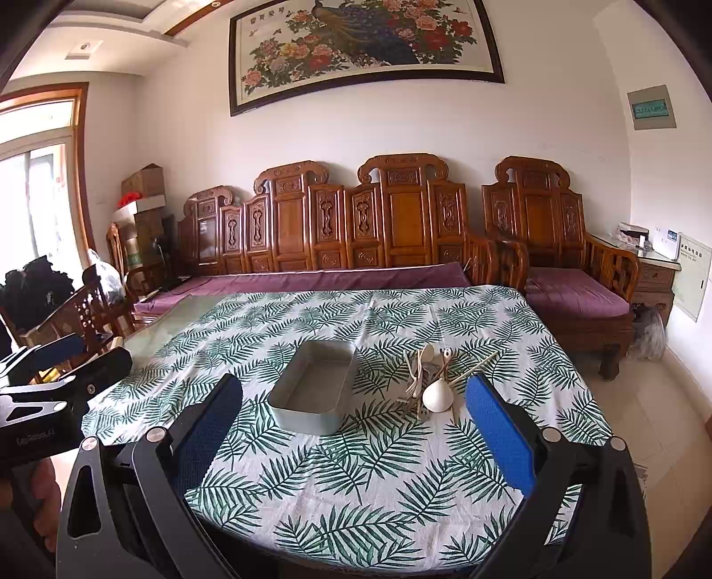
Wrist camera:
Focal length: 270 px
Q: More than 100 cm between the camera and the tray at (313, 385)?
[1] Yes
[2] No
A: 2
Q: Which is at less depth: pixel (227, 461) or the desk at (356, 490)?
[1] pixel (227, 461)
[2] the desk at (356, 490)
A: 2
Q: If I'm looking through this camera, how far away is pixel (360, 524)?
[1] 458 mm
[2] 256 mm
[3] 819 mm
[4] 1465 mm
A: 2
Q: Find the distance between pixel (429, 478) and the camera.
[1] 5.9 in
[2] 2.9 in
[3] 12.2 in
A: 3
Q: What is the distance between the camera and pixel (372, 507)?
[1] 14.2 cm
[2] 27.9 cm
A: 2
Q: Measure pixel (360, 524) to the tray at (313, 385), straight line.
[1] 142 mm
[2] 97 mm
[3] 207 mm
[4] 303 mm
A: 4
